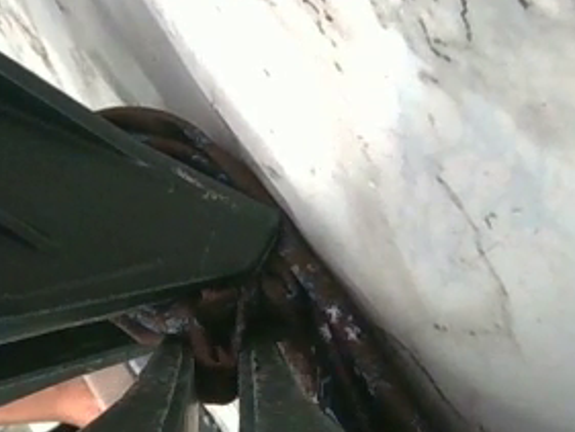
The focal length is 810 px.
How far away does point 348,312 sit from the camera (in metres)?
0.14

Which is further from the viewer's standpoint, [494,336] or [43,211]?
[43,211]

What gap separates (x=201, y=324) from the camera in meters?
0.14

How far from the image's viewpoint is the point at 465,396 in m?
0.12

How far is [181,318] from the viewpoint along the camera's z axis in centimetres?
14.3

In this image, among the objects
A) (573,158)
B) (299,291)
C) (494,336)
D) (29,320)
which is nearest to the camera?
(573,158)

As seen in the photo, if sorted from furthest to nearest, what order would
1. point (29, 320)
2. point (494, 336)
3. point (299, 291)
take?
1. point (299, 291)
2. point (29, 320)
3. point (494, 336)

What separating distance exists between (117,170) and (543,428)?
3.09 inches

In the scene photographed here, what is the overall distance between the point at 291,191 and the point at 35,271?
0.142 ft

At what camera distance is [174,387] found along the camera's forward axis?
109 millimetres

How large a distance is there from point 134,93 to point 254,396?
0.10 m

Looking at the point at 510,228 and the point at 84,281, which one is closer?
the point at 510,228

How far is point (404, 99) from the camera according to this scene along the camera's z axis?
93mm

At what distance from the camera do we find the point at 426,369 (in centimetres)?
12.3

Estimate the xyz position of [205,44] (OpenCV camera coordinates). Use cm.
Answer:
(-1.4, -2.8, 13.4)

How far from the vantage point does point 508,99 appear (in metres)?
0.08

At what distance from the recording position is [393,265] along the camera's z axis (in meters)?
0.12

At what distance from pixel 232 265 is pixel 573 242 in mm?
63

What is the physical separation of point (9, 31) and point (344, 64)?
210 mm

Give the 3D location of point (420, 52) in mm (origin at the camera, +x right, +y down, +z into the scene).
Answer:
(14, -17, 86)

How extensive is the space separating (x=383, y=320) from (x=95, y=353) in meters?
0.06

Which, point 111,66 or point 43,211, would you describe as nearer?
point 43,211

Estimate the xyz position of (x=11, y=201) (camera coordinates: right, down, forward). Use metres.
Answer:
(-0.046, -0.002, 0.131)
